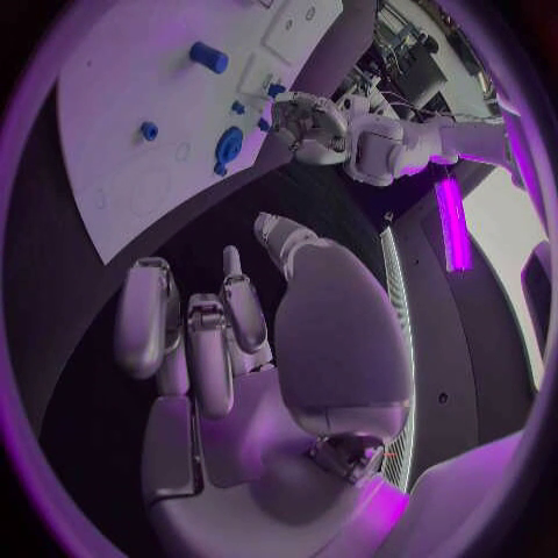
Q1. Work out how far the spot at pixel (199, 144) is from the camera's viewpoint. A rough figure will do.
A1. Approximately 190 millimetres

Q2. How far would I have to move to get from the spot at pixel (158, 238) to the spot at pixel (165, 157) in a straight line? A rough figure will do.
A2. Approximately 163 millimetres

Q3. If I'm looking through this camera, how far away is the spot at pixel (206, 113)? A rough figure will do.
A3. Approximately 155 millimetres

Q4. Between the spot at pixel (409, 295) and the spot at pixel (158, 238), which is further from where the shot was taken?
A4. The spot at pixel (409, 295)

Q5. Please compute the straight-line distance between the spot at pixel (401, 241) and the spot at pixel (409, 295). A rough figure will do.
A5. Approximately 799 millimetres

